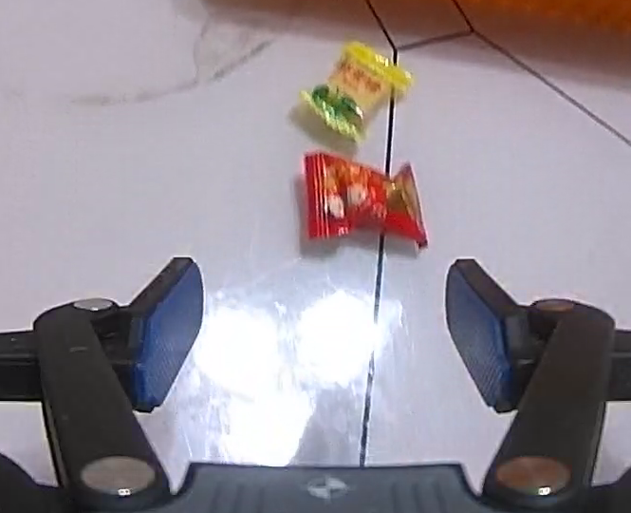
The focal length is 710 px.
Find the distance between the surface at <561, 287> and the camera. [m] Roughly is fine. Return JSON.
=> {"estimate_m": 0.28}
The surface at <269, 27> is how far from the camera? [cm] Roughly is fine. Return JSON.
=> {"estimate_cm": 30}
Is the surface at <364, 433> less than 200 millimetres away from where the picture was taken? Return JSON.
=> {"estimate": false}
